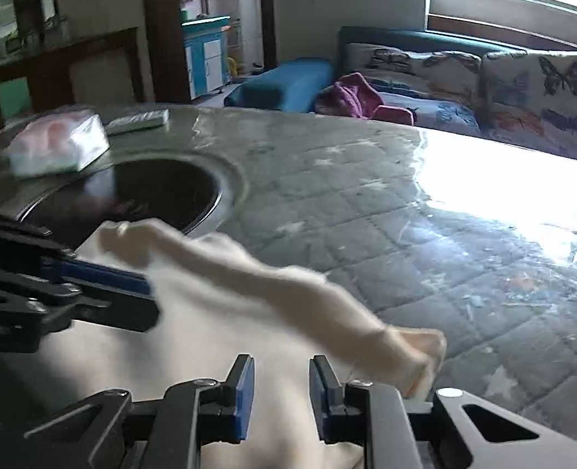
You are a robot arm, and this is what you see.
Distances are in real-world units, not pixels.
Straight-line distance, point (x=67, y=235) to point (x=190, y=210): 5.0 inches.
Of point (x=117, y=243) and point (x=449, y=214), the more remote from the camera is point (x=449, y=214).
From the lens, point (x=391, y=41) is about 67.8 inches away.
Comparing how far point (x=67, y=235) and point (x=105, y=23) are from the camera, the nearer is point (x=67, y=235).
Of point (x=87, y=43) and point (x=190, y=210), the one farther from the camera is point (x=87, y=43).
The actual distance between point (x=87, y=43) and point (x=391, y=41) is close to 66.6 inches.
